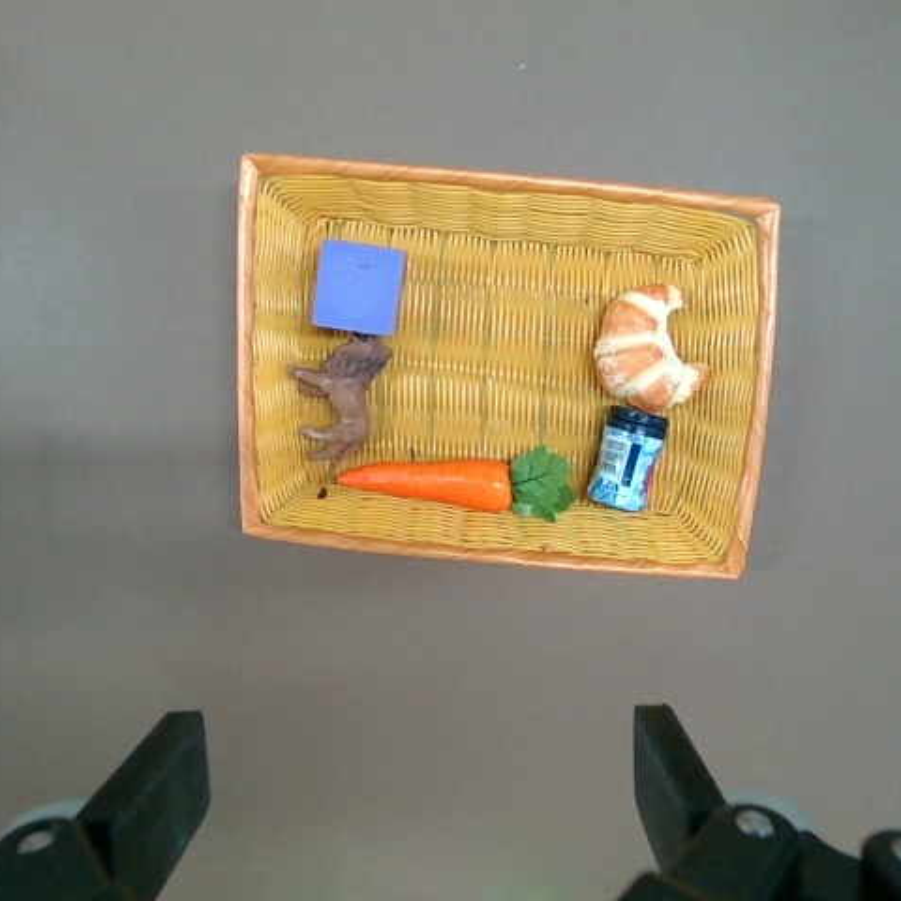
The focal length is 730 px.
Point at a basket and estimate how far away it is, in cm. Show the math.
Location: (519, 261)
Opposite edges: (240, 347), (769, 390)
Size in the image = sqrt((769 - 240)**2 + (390 - 347)**2) = 531 px
Physical size ~ 39.3 cm
Distance from the camera = focal length * physical size / size in the image = 730 * 39.3 / 531 = 54.0 cm
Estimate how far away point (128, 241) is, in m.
0.586
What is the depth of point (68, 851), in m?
0.100
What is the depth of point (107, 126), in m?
0.573
